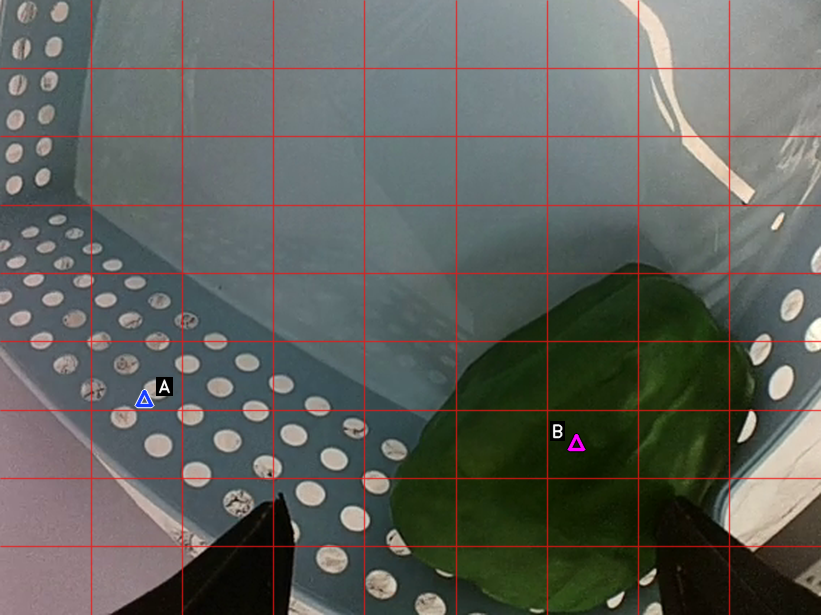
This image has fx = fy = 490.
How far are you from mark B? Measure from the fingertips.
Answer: 2.9 centimeters
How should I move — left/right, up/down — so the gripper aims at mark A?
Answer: 10.2 centimeters to the left, then 0.1 centimeters up
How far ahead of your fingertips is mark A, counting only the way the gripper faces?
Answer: 3.6 centimeters
